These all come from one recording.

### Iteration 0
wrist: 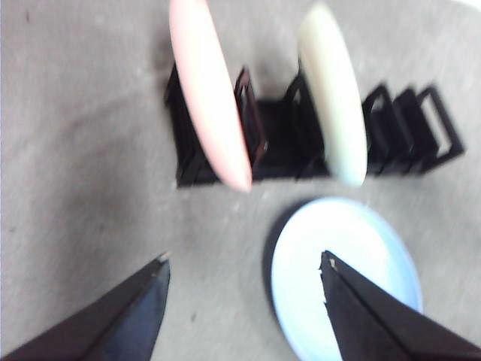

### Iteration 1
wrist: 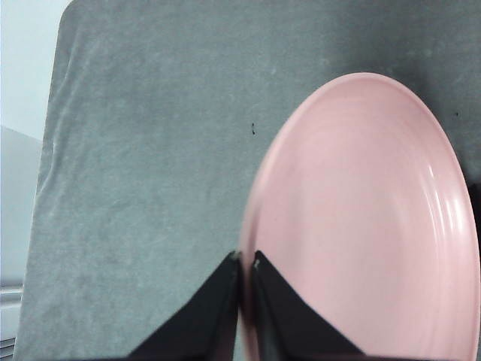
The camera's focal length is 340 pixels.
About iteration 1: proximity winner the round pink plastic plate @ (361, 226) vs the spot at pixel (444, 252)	round pink plastic plate @ (361, 226)

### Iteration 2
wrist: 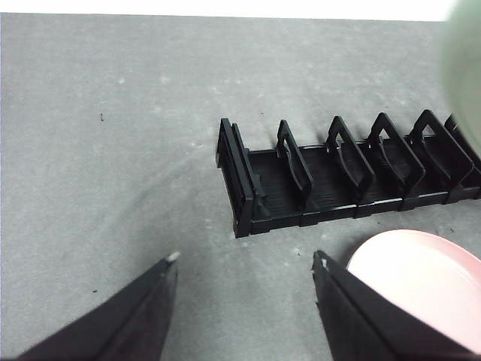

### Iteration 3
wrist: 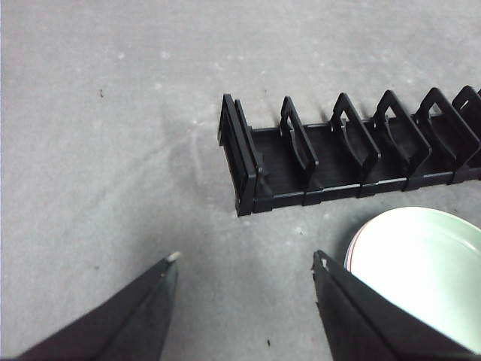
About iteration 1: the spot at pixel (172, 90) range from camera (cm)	50
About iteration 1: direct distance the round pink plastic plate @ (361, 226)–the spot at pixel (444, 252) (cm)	8
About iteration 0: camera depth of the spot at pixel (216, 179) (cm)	39
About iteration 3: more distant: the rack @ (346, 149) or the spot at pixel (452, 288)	rack @ (346, 149)
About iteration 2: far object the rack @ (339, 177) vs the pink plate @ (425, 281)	rack
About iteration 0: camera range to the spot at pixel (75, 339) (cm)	7
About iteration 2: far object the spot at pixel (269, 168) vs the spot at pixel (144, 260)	spot at pixel (269, 168)
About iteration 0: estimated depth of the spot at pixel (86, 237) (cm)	32
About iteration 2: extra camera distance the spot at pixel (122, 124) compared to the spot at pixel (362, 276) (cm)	9
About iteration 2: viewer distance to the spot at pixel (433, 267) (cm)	41
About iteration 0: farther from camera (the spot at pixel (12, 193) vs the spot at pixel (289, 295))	spot at pixel (289, 295)
